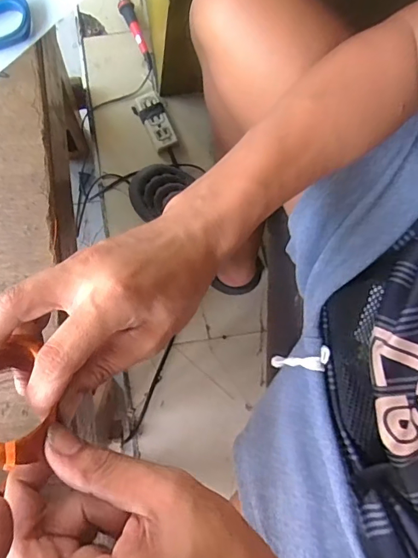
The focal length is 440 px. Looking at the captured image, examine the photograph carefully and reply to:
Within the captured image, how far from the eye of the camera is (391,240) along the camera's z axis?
430 mm

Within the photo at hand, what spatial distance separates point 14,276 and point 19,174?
7.2 cm

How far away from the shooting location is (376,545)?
433 mm

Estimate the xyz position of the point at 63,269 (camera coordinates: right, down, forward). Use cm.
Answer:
(-8.0, -0.7, 22.8)

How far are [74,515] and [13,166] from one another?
214 millimetres

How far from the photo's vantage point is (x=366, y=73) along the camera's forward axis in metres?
0.304

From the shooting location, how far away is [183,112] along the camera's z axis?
0.815 m

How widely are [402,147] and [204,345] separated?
492 mm

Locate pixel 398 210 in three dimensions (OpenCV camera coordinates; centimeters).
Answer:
(16.4, -7.0, 43.0)

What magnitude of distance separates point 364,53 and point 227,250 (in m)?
0.178

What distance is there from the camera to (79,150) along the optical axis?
88.0cm

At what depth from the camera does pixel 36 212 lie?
0.287 meters

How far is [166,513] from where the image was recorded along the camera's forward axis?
0.692 feet

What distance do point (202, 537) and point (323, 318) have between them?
0.899ft

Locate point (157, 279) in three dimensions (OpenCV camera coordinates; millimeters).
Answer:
(-30, -3, 241)

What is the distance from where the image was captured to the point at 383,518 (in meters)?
0.433

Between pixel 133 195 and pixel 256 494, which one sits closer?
pixel 256 494

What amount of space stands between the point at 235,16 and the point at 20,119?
0.666ft

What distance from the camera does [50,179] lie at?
290 millimetres
